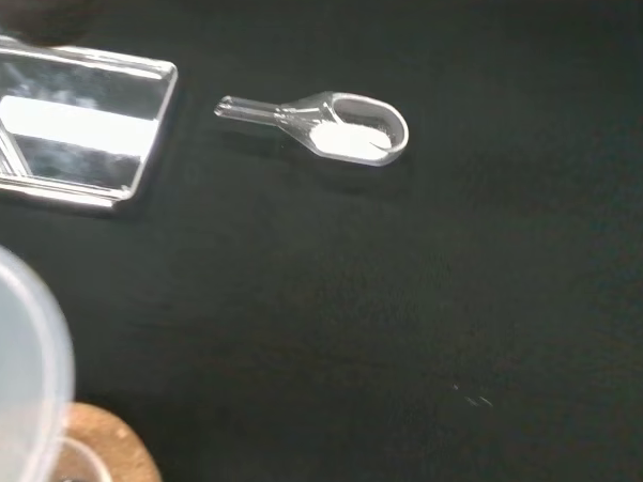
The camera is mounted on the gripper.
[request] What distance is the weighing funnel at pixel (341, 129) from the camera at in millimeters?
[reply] 365
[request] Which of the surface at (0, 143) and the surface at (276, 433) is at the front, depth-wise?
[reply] surface at (276, 433)
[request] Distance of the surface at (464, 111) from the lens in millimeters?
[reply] 388
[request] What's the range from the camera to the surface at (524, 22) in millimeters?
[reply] 429
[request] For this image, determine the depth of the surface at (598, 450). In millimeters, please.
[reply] 292
